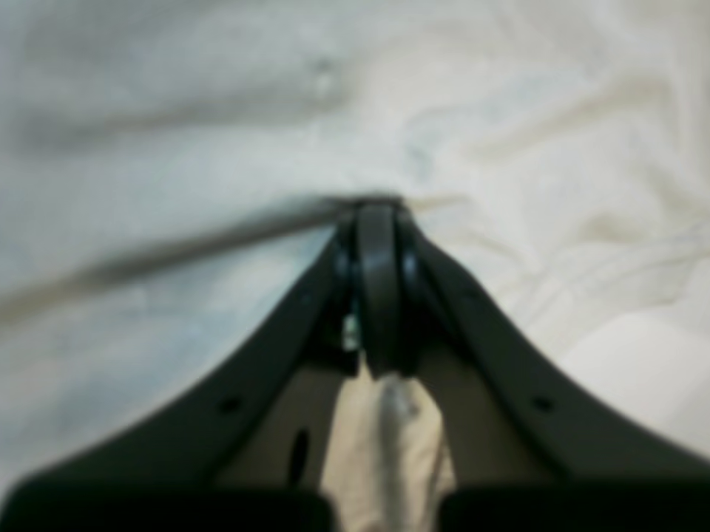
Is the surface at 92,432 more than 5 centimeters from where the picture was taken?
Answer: Yes
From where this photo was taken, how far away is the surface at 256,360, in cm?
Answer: Around 7 centimeters
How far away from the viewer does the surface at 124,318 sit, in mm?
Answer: Around 107 millimeters
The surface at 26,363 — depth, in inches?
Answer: Around 4 inches
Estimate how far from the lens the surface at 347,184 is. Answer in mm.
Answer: Around 104 millimeters
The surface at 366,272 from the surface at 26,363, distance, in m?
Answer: Around 0.09 meters
